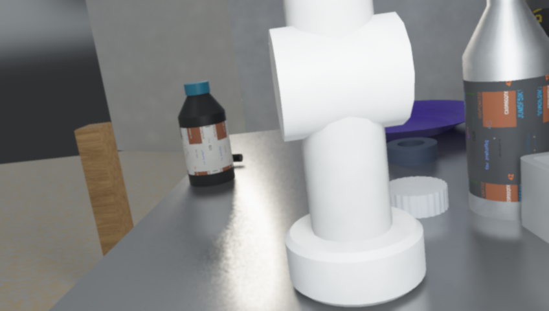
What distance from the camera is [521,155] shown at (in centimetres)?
37.0

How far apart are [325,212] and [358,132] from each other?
0.177 ft

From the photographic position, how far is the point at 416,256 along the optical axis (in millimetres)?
299

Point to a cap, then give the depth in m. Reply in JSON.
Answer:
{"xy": [419, 195], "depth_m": 0.407}

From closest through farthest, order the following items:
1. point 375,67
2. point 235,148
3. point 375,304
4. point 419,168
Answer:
point 375,67
point 375,304
point 419,168
point 235,148

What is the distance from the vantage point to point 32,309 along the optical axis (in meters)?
2.138

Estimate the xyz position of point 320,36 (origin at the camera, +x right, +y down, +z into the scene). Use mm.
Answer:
(25, -66, 275)

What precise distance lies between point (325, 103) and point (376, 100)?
0.029m

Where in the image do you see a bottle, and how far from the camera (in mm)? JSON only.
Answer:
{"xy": [205, 137], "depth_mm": 577}

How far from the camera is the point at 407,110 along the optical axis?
0.935ft

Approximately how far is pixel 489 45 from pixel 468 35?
0.733m

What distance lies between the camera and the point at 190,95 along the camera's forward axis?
1.916ft

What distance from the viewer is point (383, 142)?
30.1 centimetres

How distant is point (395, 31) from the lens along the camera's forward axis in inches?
10.83

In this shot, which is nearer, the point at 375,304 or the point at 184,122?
the point at 375,304

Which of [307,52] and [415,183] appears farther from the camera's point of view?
[415,183]

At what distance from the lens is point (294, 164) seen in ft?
2.086

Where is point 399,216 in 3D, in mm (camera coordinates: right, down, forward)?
(84, 41, 331)

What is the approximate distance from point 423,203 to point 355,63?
0.184 metres
